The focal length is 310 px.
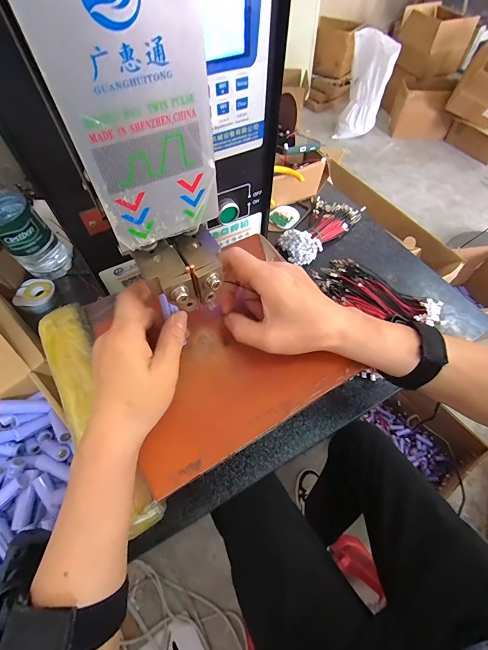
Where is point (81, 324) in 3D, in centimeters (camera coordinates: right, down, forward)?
(-15.6, -0.1, 29.5)

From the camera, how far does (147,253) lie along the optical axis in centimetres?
21.5

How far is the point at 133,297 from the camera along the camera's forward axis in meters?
0.238

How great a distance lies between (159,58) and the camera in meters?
0.128

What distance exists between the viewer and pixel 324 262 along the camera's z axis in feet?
1.691

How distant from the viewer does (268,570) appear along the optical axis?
1.345 ft

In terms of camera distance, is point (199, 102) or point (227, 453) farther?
point (227, 453)

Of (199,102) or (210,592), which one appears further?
(210,592)

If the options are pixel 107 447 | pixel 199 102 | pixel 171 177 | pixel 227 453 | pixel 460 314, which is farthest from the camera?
pixel 460 314

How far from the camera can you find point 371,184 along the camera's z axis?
2.178m

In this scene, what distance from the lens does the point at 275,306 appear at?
24.4 centimetres

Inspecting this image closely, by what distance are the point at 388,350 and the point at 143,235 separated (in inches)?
8.24

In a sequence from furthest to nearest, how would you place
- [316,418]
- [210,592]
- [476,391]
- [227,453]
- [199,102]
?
[210,592] → [316,418] → [476,391] → [227,453] → [199,102]

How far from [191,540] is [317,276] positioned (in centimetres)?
89.4

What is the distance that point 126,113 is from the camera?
5.38 inches

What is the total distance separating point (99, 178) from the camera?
152mm

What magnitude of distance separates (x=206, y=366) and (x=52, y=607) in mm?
169

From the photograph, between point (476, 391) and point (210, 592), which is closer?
point (476, 391)

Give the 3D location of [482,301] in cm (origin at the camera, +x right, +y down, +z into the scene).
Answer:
(113.9, -11.3, 146.7)

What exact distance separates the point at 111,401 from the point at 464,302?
1.648 feet

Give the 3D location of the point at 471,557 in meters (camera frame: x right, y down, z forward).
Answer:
(0.318, 0.325, 0.428)

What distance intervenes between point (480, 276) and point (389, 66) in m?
1.732

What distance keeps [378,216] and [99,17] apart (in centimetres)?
119.7
